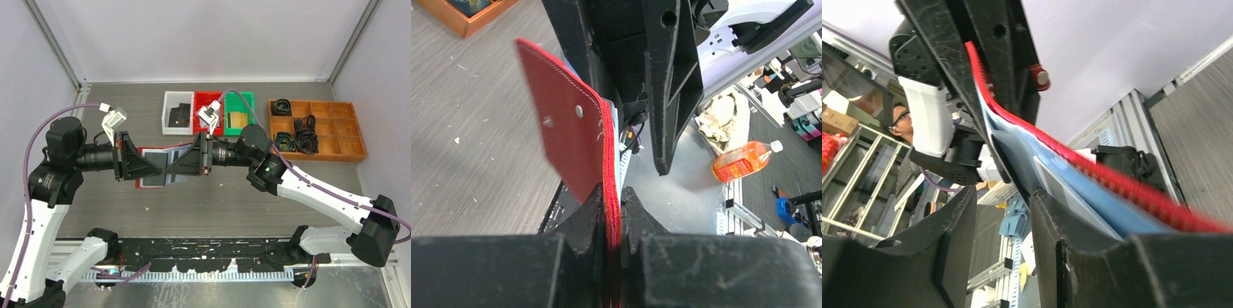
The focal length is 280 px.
range to the blue page at 1080,192 ... 4.2 inches
side offset the pale card at 1054,185 ... right 0.9 inches
the blue page at 1080,192 offset left or right ... right 1.2 inches
